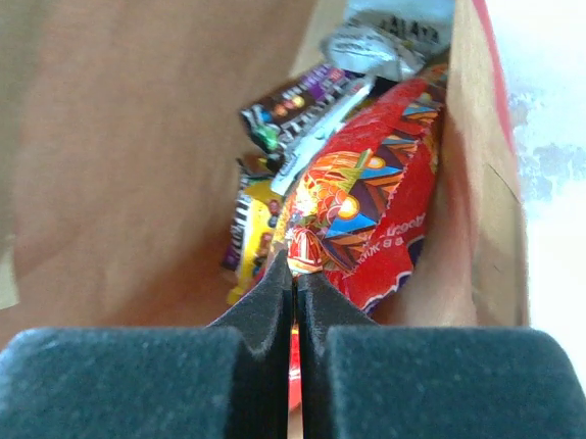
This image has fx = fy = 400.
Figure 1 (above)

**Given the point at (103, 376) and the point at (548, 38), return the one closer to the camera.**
point at (103, 376)

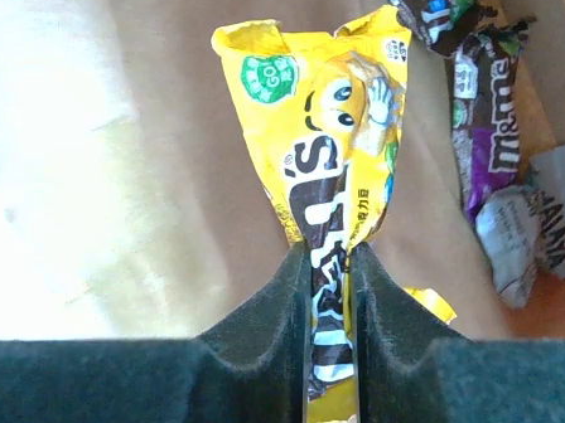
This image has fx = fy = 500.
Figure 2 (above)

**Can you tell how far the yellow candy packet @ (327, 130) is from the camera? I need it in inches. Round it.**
5

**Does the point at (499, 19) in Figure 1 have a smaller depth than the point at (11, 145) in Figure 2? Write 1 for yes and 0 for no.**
0

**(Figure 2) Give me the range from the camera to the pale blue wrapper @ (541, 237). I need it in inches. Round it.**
12

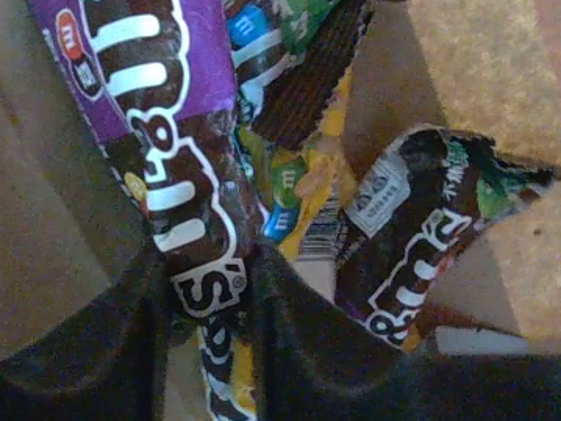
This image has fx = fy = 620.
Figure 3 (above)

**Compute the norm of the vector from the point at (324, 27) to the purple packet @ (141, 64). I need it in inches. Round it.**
2

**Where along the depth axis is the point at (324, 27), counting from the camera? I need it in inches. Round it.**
6

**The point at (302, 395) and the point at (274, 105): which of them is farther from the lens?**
point at (274, 105)

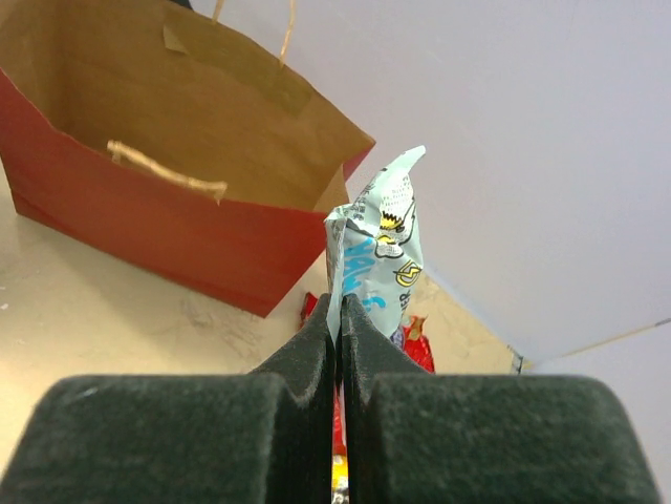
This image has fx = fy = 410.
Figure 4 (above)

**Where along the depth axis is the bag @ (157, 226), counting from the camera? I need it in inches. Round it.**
16

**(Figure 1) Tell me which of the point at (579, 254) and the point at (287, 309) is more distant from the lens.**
point at (579, 254)

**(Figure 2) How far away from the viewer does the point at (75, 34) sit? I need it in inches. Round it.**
9

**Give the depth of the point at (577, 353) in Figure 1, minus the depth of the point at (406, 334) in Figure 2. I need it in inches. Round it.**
7

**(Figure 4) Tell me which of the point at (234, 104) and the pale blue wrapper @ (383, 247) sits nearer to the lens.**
pale blue wrapper @ (383, 247)

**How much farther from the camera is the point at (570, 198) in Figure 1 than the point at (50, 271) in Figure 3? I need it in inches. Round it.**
4

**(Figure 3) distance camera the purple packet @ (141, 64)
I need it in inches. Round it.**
5

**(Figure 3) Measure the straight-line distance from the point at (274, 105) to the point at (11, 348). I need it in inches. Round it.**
3

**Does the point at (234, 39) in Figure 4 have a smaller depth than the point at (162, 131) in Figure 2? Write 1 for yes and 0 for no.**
0

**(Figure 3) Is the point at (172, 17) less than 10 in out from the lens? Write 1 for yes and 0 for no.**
1

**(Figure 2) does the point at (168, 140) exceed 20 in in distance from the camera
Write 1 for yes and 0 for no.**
0

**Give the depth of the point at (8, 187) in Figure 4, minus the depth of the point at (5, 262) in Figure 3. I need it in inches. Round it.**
14

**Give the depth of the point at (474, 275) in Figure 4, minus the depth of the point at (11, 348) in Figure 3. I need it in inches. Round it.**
24

